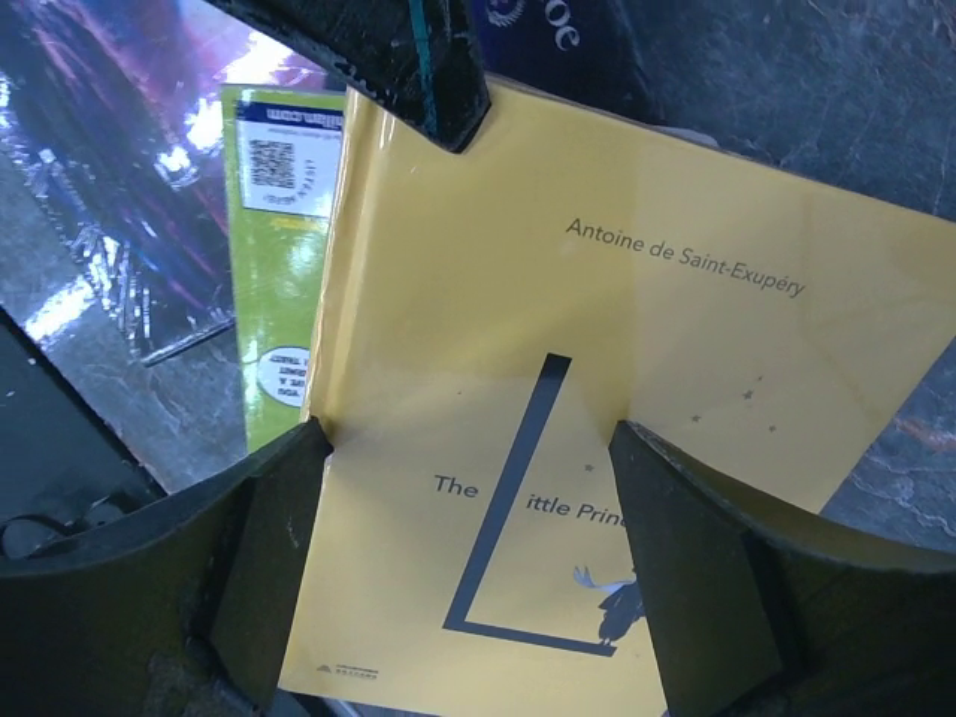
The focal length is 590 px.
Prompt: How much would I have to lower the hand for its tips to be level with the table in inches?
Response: 3.4 inches

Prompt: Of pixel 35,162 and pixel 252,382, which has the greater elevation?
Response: pixel 252,382

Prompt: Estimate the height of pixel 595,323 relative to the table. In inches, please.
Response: 3.3 inches

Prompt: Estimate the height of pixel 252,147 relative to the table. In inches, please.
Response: 2.5 inches

